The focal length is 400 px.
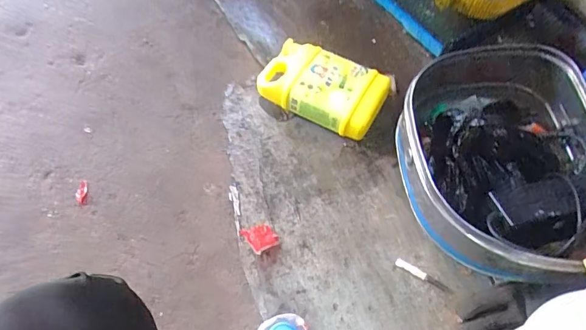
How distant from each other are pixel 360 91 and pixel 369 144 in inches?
4.17

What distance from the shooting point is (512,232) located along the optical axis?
19.90 inches

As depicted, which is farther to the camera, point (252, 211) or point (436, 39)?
point (436, 39)

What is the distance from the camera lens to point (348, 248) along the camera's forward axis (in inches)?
25.57

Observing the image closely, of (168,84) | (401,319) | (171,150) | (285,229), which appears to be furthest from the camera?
(168,84)

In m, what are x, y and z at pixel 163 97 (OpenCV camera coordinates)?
(-0.265, -0.139, 0.827)

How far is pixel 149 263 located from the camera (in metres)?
0.629

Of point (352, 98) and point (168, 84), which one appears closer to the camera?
point (352, 98)

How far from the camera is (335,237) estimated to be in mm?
659

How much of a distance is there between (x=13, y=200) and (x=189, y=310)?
378 mm

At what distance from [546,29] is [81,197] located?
108.4 cm

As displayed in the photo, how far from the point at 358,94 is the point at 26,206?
60.7 centimetres

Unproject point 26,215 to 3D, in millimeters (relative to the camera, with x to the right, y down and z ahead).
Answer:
(-452, 86, 686)

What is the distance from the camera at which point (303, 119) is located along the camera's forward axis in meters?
0.763

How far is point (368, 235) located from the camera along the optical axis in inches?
25.98

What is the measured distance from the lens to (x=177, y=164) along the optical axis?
72.4 cm

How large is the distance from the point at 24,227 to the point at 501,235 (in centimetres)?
72.6

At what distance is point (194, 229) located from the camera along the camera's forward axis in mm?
665

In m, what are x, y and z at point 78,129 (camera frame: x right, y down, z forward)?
(-0.418, -0.069, 0.787)

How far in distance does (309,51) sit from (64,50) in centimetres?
57.0

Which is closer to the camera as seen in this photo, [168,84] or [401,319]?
[401,319]

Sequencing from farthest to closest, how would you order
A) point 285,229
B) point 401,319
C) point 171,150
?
point 171,150 → point 285,229 → point 401,319

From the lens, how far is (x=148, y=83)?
33.11 inches
